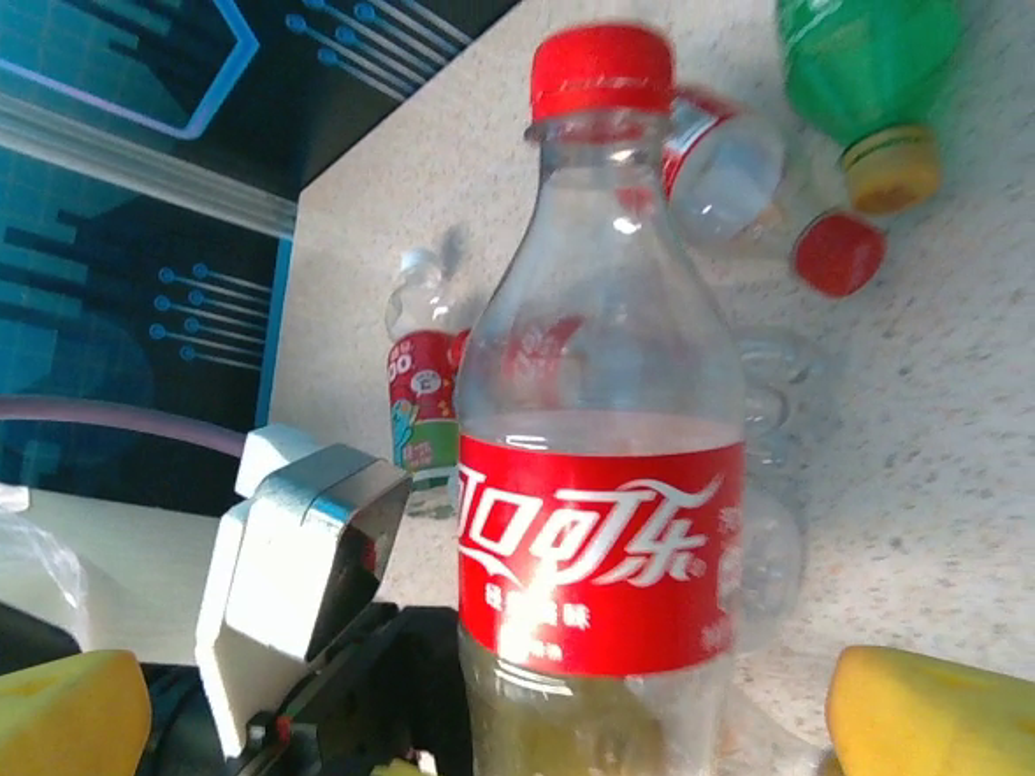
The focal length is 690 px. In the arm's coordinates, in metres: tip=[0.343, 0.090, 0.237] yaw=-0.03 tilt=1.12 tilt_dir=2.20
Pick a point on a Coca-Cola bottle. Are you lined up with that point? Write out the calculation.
Coca-Cola bottle: at (600, 381)
Spot straight below the gripper: (1023, 667)
Error right in the image ≈ -0.004 m
Error up in the image ≈ 0.054 m
Image right, in the arm's axes = (cos(yaw), sin(yaw)) = (cos(-0.03), sin(-0.03)) = (1.000, -0.030)
Image up, in the arm's axes = (-sin(yaw), cos(yaw)) = (0.030, 1.000)
Move = error right · image right + error up · image up = -0.004 · (1.000, -0.030) + 0.054 · (0.030, 1.000) = (-0.002, 0.054) m
New position = tip + move = (0.343, 0.090) + (-0.002, 0.054) = (0.341, 0.144) m
Distance to move = √((-0.002)² + 0.054²) = 0.054 m
Lined up (within 0.02 m)? 0.054 ≥ 0.02, so no
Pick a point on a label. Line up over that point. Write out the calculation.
Label: at (603, 560)
Spot straight below the gripper: (1023, 667)
Error right in the image ≈ -0.013 m
Error up in the image ≈ 0.022 m
Image right, in the arm's axes = (cos(yaw), sin(yaw)) = (cos(-0.03), sin(-0.03)) = (1.000, -0.030)
Image up, in the arm's axes = (-sin(yaw), cos(yaw)) = (0.030, 1.000)
Move = error right · image right + error up · image up = -0.013 · (1.000, -0.030) + 0.022 · (0.030, 1.000) = (-0.012, 0.022) m
New position = tip + move = (0.343, 0.090) + (-0.012, 0.022) = (0.331, 0.112) m
Distance to move = √((-0.012)² + 0.022²) = 0.025 m
Lined up before moving (within 0.02 m)? 0.025 ≥ 0.02, so no
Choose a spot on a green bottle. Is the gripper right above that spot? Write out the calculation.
Green bottle: at (865, 60)
Spot straight below the gripper: (1023, 667)
Error right in the image ≈ 0.014 m (measured in the arm's xy plane; from this camera angle, the point appears left of the landing spot)
Error up in the image ≈ 0.214 m
Image right, in the arm's axes = (cos(yaw), sin(yaw)) = (cos(-0.03), sin(-0.03)) = (1.000, -0.030)
Image up, in the arm's axes = (-sin(yaw), cos(yaw)) = (0.030, 1.000)
Move = error right · image right + error up · image up = 0.014 · (1.000, -0.030) + 0.214 · (0.030, 1.000) = (0.020, 0.214) m
New position = tip + move = (0.343, 0.090) + (0.020, 0.214) = (0.363, 0.304) m
Distance to move = √(0.020² + 0.214²) = 0.215 m
Lined up (within 0.02 m)? 0.215 ≥ 0.02, so no
